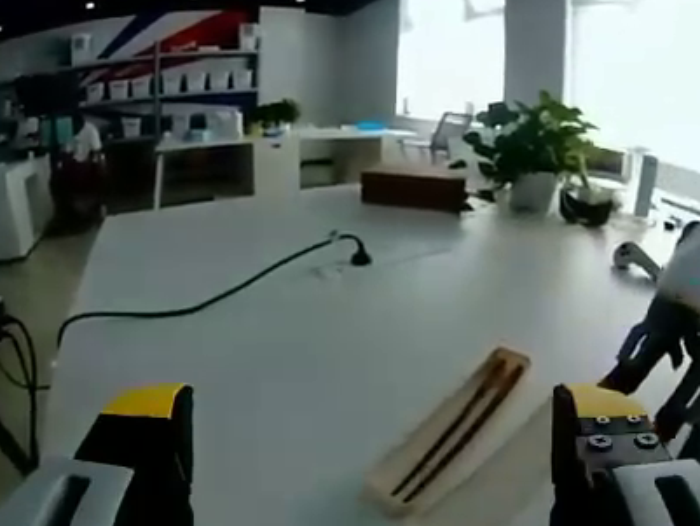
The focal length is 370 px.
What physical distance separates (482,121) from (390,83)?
12.400ft

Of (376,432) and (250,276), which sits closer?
(376,432)

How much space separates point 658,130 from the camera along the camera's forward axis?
165.2 cm

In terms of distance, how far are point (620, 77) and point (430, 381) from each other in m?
2.631

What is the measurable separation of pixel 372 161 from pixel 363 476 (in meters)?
3.404

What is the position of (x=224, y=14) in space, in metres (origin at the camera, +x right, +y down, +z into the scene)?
(-2.056, -3.714, 4.527)

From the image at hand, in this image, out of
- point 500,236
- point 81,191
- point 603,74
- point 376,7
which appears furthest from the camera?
point 376,7

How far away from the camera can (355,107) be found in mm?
5117

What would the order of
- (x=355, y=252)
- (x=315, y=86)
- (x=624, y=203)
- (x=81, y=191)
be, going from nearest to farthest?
1. (x=355, y=252)
2. (x=624, y=203)
3. (x=81, y=191)
4. (x=315, y=86)

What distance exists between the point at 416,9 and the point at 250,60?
259.0 cm

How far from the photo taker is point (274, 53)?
4910mm

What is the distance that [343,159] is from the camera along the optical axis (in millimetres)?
3865

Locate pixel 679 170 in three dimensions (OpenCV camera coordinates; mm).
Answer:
(2052, -514, 1564)

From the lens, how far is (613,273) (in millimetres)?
614

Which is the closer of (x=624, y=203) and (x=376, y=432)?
(x=376, y=432)

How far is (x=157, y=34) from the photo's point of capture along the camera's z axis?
14.066 ft

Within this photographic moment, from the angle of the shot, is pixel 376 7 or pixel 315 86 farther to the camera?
pixel 315 86

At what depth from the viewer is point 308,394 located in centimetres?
38.4

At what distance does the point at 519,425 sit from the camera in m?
0.323

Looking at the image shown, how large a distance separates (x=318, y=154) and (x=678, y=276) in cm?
478.1

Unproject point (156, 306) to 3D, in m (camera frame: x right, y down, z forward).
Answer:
(-0.310, 0.076, 0.532)

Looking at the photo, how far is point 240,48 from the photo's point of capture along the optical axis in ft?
15.120

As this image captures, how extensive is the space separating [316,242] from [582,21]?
269.6 centimetres
